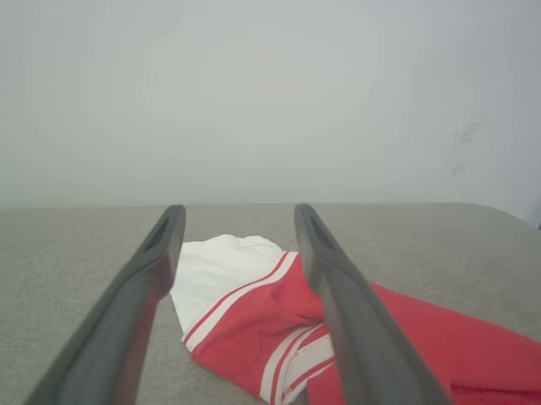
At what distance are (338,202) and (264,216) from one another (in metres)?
0.34

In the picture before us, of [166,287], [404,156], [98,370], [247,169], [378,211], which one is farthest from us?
[404,156]

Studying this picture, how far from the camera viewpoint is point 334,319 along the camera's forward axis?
0.07m

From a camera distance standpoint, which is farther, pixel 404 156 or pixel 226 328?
pixel 404 156

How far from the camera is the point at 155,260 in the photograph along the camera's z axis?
0.244ft

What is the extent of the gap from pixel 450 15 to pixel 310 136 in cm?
38.0

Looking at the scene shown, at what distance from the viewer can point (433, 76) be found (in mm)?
627

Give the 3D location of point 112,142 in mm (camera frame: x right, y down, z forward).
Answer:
(-311, -119, 514)

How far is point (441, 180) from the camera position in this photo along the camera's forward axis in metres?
0.78

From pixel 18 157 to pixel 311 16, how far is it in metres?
0.62

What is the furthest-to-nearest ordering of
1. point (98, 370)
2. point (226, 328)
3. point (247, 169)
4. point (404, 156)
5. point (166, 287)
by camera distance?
point (404, 156), point (247, 169), point (226, 328), point (166, 287), point (98, 370)

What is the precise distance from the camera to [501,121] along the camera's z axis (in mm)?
738

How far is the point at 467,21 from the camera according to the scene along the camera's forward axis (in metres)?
0.59

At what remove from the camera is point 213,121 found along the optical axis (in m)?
0.55

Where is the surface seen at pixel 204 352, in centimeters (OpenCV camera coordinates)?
(-5.3, 12.0, 21.6)

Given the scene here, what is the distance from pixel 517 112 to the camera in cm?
73.7

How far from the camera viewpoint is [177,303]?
263mm

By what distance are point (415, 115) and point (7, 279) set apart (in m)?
0.79

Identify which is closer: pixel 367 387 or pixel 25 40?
pixel 367 387

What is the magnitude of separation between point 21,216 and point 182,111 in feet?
1.04

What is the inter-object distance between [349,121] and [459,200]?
18.30 inches

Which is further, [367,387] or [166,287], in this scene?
[166,287]

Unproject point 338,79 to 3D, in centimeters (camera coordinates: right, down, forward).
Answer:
(14.1, -25.8, 57.3)
